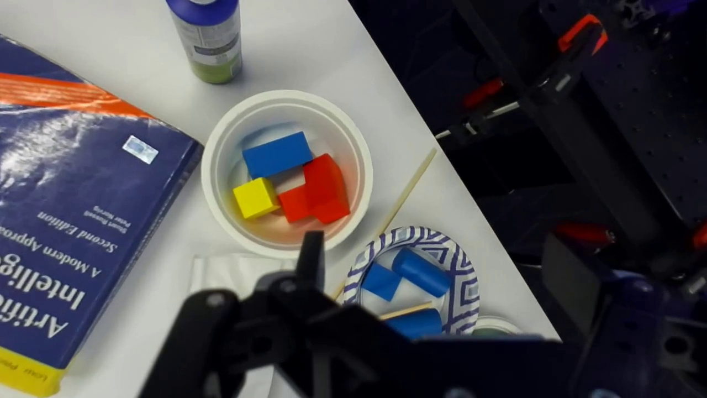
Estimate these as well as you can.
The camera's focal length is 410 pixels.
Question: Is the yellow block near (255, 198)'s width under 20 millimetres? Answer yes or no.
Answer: no

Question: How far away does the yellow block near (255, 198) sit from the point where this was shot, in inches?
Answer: 15 inches

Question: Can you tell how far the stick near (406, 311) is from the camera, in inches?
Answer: 17 inches

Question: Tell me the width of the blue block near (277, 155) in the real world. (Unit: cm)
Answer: 3 centimetres

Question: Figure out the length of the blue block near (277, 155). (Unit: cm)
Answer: 6 centimetres

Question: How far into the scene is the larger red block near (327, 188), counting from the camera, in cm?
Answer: 38 centimetres

